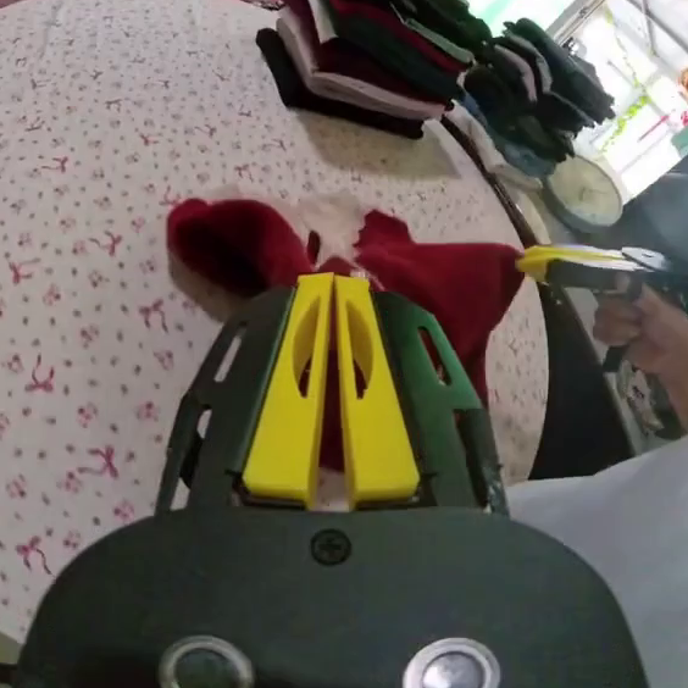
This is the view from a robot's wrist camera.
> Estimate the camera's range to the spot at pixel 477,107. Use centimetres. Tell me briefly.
The distance from the camera to the spot at pixel 477,107 is 79.4 centimetres.
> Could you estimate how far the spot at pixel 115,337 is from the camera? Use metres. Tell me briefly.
The camera is separated from the spot at pixel 115,337 by 0.266 metres.
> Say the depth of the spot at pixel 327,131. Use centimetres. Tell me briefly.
Seen from the camera, the spot at pixel 327,131 lies at a depth of 54.4 centimetres.
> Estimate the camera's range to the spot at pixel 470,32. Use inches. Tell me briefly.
From the viewpoint of this photo, the spot at pixel 470,32 is 17.6 inches away.
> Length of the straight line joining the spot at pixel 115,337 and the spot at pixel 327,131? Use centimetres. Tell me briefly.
Going straight from the spot at pixel 115,337 to the spot at pixel 327,131 covers 50.6 centimetres.
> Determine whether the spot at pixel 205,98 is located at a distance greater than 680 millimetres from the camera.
Nope.
